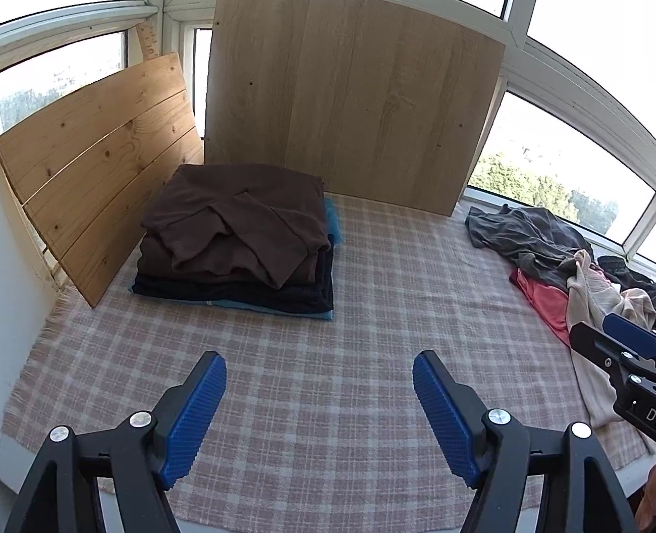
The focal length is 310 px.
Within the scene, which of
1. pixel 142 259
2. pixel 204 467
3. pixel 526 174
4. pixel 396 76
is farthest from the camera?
pixel 526 174

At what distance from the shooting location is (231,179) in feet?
1.383

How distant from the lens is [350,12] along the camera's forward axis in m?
0.392

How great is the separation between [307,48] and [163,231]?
382 millimetres

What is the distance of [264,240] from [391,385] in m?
0.233

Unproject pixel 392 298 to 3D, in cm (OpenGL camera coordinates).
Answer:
(9.4, -4.7, -44.7)

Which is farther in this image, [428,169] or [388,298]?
[428,169]

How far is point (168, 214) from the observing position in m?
0.356

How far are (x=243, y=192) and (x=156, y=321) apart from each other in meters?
0.209

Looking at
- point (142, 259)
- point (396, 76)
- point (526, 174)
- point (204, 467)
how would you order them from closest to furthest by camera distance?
point (204, 467) → point (142, 259) → point (396, 76) → point (526, 174)

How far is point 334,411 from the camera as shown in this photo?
1.025ft

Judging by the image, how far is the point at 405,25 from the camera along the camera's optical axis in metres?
0.402

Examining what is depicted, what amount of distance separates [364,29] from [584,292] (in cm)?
60.5

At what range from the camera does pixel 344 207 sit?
0.590 meters

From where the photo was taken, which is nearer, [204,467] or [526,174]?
[204,467]

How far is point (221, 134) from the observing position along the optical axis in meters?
0.507

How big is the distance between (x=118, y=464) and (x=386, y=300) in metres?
0.414

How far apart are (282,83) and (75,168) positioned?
36.2 centimetres

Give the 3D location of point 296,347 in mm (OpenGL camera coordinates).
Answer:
(-37, -96, -363)

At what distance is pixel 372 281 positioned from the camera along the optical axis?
0.462 metres

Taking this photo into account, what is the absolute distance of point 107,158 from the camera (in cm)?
33.3

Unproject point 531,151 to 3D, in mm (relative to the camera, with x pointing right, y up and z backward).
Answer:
(550, 310, -669)
